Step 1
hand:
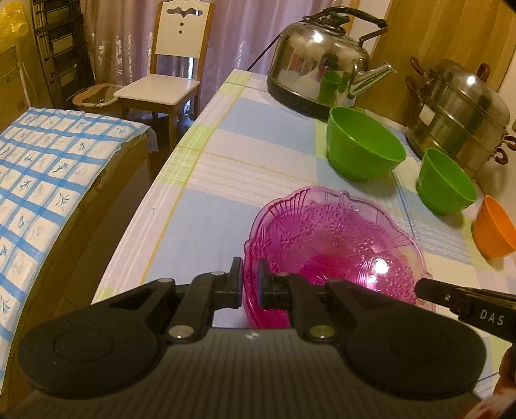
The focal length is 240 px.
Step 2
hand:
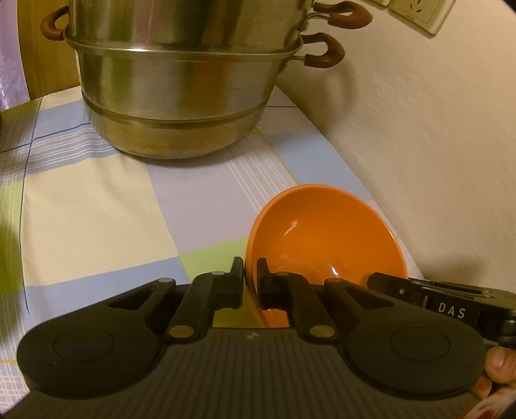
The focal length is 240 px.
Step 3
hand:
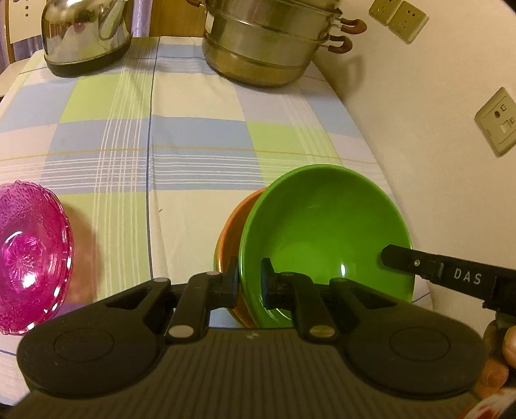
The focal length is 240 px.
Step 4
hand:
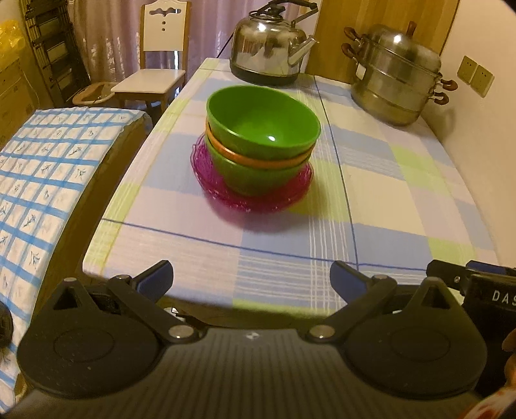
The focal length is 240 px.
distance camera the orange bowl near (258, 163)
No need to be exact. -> 0.27 meters
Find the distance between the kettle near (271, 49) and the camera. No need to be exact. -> 0.56 meters
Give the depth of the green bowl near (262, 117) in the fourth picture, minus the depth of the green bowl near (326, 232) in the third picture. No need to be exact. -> 0.14 meters
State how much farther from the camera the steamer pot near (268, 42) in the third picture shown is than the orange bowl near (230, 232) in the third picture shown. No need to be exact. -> 0.18 meters
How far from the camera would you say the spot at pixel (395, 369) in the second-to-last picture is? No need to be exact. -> 0.04 meters
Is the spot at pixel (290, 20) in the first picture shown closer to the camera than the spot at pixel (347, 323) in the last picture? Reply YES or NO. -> NO
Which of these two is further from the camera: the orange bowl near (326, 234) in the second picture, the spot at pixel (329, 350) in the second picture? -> The orange bowl near (326, 234) in the second picture
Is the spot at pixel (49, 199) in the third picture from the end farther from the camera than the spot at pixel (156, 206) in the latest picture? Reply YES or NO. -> NO
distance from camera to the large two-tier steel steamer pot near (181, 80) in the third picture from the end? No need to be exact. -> 0.18 meters
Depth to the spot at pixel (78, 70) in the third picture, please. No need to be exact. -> 0.34 meters
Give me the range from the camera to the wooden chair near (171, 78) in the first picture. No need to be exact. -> 1.30 meters
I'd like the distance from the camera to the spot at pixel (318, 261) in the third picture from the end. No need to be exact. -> 0.22 meters
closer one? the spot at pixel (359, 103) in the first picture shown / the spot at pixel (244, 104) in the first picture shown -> The spot at pixel (244, 104) in the first picture shown
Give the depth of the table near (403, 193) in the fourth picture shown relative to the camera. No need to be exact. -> 0.44 meters
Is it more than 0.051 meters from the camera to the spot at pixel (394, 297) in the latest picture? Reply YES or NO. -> YES
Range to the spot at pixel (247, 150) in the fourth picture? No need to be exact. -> 0.26 meters
